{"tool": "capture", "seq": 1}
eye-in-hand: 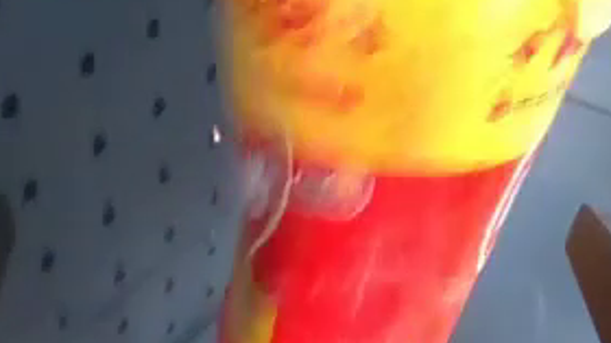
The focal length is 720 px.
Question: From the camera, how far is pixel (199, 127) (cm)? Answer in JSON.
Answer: {"answer_cm": 22.6}

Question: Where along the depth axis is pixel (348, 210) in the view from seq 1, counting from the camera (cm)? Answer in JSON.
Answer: {"answer_cm": 12.0}

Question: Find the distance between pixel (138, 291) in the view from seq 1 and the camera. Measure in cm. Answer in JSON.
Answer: {"answer_cm": 23.2}

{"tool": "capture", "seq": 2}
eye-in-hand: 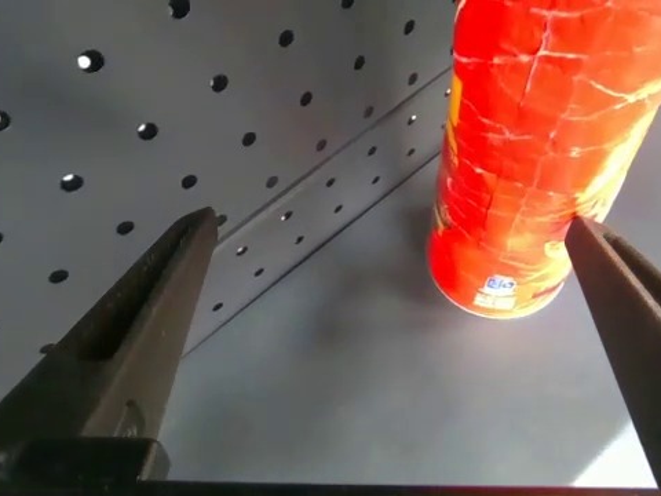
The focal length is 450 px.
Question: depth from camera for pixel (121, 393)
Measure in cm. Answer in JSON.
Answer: {"answer_cm": 7.9}

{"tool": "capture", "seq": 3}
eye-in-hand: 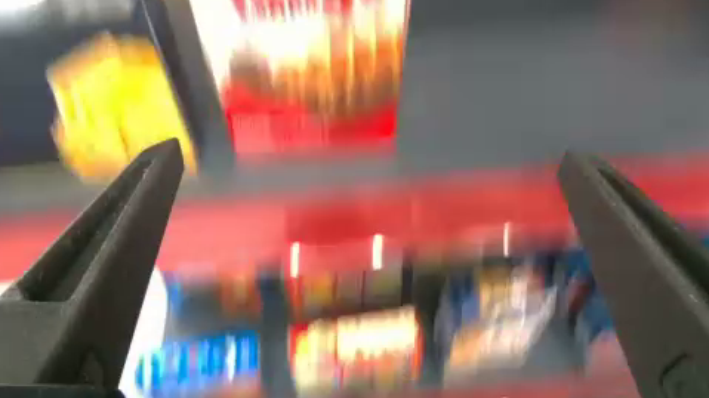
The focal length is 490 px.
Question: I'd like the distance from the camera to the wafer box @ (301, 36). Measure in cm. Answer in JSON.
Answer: {"answer_cm": 22.2}

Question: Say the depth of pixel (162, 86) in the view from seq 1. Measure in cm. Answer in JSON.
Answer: {"answer_cm": 20.2}

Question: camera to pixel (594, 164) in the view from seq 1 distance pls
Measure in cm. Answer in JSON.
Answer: {"answer_cm": 39.5}

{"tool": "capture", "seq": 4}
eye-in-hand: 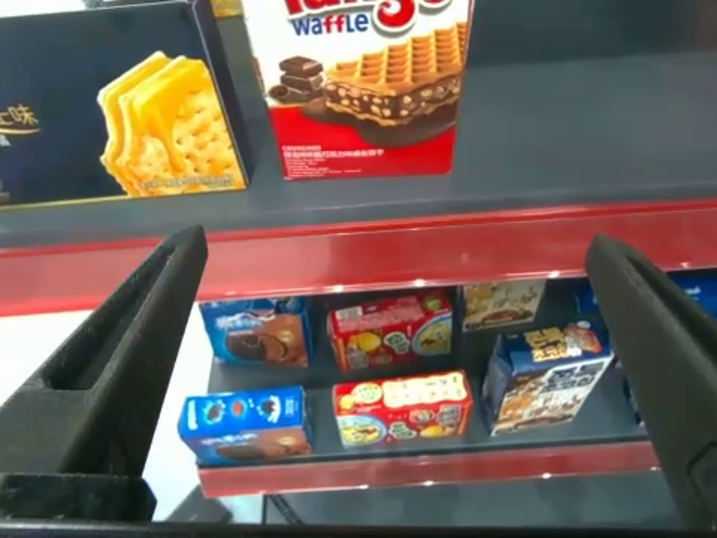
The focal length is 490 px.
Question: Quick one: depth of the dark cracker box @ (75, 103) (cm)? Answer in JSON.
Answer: {"answer_cm": 22.7}

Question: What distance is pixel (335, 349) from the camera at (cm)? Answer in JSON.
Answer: {"answer_cm": 58.1}

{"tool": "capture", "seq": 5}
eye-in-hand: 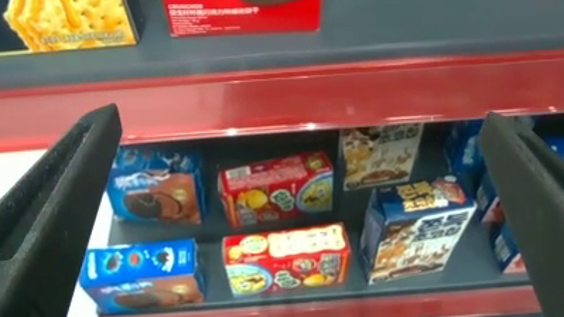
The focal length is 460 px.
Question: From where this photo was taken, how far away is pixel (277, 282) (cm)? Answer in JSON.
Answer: {"answer_cm": 54.6}

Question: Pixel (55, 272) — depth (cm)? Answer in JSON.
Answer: {"answer_cm": 8.7}

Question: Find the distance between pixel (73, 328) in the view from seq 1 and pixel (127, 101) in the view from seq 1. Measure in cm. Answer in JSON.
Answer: {"answer_cm": 7.2}

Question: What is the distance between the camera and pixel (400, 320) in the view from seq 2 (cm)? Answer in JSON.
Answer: {"answer_cm": 21.0}

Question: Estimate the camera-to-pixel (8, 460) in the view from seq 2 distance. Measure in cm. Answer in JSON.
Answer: {"answer_cm": 6.4}

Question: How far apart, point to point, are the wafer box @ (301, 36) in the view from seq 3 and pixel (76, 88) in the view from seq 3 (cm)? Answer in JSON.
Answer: {"answer_cm": 11.1}

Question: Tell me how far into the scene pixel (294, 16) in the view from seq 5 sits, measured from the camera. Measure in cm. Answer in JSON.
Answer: {"answer_cm": 27.4}

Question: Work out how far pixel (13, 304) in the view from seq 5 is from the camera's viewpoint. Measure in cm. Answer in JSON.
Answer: {"answer_cm": 7.2}

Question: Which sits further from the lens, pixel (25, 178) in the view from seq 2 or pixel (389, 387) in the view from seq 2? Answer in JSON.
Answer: {"answer": "pixel (389, 387) in the view from seq 2"}

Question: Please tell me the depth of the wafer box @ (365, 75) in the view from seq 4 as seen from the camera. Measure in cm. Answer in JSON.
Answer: {"answer_cm": 22.6}

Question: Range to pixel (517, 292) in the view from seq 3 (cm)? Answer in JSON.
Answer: {"answer_cm": 48.2}

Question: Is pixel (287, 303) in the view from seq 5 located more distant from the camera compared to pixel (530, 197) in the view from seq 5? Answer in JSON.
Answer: {"answer": true}

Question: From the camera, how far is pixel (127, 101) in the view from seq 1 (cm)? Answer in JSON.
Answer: {"answer_cm": 19.1}

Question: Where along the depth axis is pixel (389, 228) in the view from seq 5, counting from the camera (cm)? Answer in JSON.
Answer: {"answer_cm": 48.3}

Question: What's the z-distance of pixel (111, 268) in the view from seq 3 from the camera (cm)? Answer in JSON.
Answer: {"answer_cm": 8.5}

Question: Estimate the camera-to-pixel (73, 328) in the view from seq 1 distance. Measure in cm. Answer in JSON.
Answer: {"answer_cm": 20.7}

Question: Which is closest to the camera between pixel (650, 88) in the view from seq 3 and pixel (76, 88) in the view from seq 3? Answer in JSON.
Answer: {"answer": "pixel (76, 88) in the view from seq 3"}

